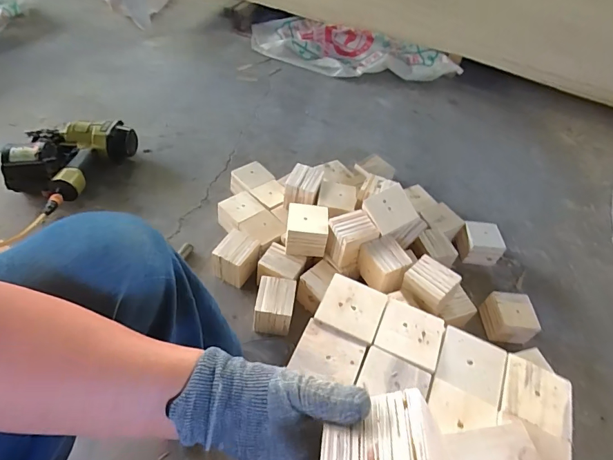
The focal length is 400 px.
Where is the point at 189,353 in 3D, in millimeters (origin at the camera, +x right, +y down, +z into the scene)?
(-98, 104, 335)

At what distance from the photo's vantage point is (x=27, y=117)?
1.33 m

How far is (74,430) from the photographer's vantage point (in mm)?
305

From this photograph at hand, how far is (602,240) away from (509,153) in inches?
21.52

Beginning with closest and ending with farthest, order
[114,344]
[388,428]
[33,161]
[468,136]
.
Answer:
[388,428]
[114,344]
[33,161]
[468,136]

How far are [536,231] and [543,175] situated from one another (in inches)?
15.12

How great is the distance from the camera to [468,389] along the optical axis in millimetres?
550

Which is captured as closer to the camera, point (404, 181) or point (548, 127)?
point (404, 181)

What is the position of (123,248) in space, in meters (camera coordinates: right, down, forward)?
(-0.173, 0.018, 0.379)

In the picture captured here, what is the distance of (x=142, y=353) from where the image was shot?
0.32 meters

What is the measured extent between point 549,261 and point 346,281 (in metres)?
0.87

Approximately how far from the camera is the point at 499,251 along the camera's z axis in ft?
3.55

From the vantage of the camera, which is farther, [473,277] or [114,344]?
[473,277]

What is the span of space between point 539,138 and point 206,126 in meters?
1.43

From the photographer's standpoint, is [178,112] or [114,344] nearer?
[114,344]

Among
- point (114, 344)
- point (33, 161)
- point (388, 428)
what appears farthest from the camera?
point (33, 161)

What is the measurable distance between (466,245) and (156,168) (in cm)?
92.5

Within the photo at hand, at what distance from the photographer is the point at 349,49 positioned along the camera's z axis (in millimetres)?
2181

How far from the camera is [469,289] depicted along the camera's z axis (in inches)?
41.59

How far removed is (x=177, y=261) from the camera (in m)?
0.47

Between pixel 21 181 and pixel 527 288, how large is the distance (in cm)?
134.9

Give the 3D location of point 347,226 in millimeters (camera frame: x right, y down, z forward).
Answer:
(94, -9, 913)

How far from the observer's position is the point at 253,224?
40.04 inches
